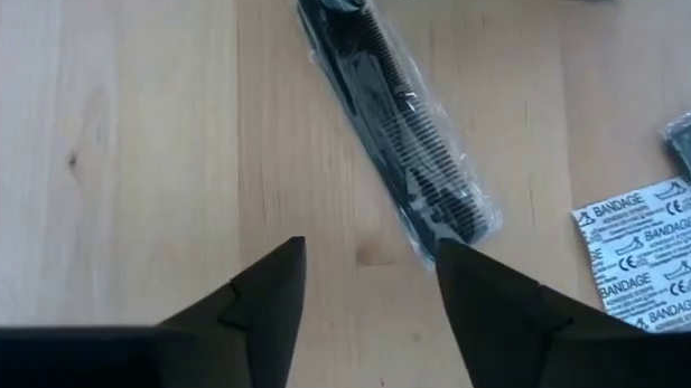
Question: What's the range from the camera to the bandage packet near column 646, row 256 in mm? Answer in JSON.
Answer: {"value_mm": 156}

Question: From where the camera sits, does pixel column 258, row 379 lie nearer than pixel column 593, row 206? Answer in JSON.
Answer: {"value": true}

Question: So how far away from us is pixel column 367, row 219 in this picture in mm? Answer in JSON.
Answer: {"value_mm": 148}

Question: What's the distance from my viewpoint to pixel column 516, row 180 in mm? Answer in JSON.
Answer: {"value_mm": 154}

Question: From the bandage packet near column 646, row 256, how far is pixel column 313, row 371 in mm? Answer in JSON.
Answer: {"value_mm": 149}

